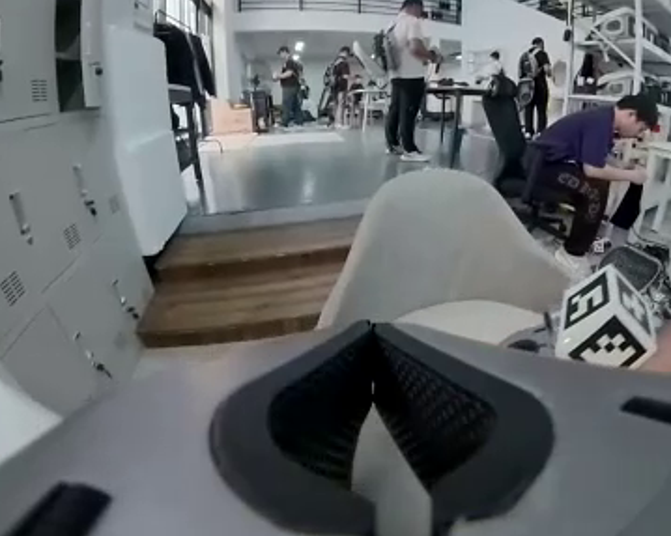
- the point at (428, 253) to the point at (206, 174) dist (meters): 2.39
- measured depth of the point at (574, 92) (meters): 1.41
- dist the point at (574, 92) to the point at (511, 271) (meters): 2.16
- the point at (428, 253) distance from viewpoint (meters): 0.50
- distant one of the point at (511, 271), the point at (206, 174): point at (206, 174)
- the point at (322, 144) vs the point at (283, 225) farther: point at (322, 144)
- the point at (571, 234) ↔ the point at (283, 225) distance (meters): 1.68
